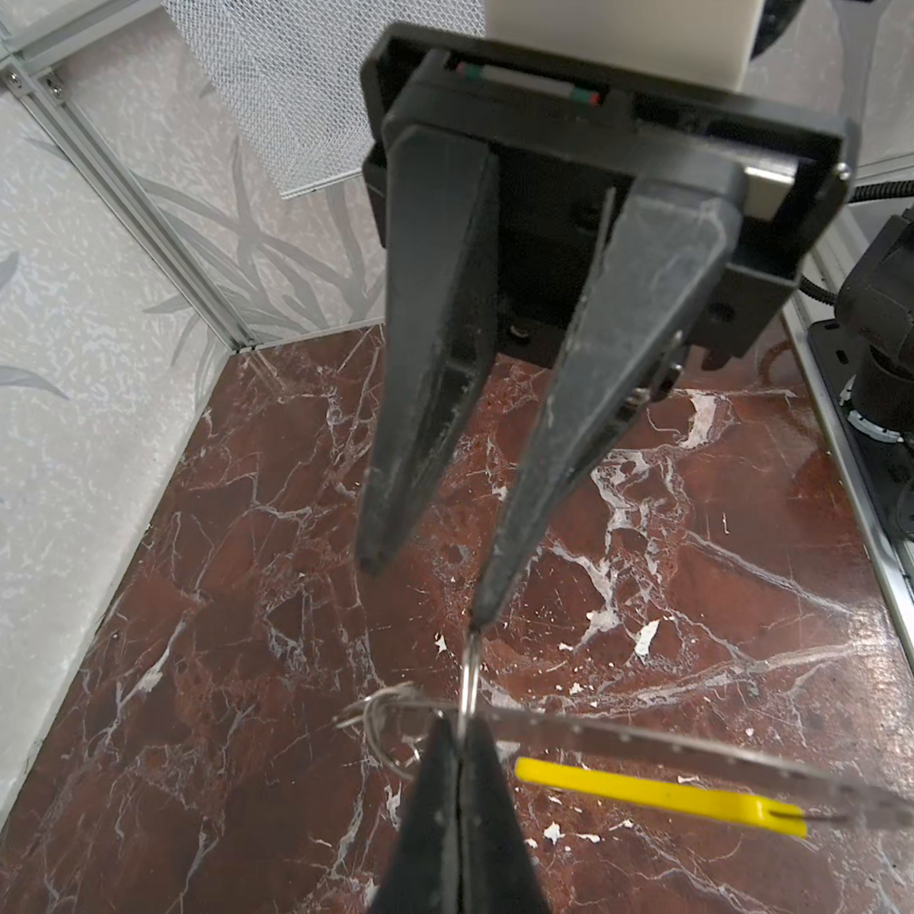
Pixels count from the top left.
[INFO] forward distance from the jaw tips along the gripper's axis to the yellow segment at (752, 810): 11.2 cm.
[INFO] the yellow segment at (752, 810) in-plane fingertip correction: Right: 16.6 cm, then down: 21.1 cm.
